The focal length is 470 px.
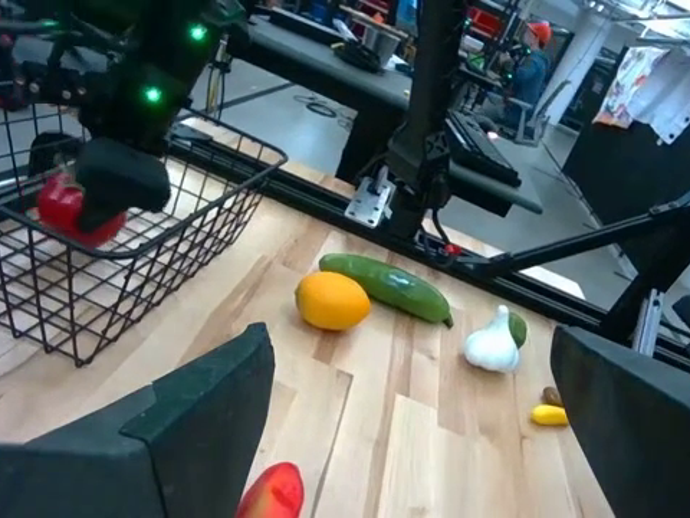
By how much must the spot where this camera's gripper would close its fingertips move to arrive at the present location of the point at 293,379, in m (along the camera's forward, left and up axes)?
(0.302, 0.061, -0.085)

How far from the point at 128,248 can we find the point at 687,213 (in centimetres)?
67.5

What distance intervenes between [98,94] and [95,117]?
0.86 inches

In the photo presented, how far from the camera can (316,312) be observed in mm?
457

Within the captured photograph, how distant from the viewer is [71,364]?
35.0 centimetres

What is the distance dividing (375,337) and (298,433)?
0.531 ft

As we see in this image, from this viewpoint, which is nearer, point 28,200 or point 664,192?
point 28,200

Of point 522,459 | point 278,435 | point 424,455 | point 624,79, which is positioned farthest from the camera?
point 624,79

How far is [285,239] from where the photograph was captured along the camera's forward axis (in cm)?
60.6

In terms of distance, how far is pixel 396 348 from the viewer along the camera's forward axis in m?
0.497

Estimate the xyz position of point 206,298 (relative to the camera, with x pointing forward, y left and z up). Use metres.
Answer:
(0.460, 0.134, -0.038)

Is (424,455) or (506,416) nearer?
(424,455)

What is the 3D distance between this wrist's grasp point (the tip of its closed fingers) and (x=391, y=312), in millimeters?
444

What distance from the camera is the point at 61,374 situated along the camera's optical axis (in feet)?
1.114

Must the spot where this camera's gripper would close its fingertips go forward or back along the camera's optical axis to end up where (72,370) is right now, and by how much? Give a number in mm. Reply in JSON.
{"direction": "forward", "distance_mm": 237}

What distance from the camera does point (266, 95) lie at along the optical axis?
3.864 meters

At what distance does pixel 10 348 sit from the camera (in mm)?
344

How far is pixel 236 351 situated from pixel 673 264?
0.707 m

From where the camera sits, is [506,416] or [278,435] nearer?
[278,435]

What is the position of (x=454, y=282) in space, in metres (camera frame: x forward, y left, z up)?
(0.671, -0.161, -0.035)

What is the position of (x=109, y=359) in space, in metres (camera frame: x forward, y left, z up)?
(0.365, 0.179, -0.076)

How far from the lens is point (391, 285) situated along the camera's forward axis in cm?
54.3

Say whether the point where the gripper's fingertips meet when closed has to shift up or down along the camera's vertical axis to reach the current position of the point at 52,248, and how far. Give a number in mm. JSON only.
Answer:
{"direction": "up", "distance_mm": 30}

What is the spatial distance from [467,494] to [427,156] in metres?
0.395

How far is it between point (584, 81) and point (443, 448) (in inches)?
213.48

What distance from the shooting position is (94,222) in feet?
1.323

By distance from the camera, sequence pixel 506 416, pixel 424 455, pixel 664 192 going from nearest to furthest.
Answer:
pixel 424 455
pixel 506 416
pixel 664 192
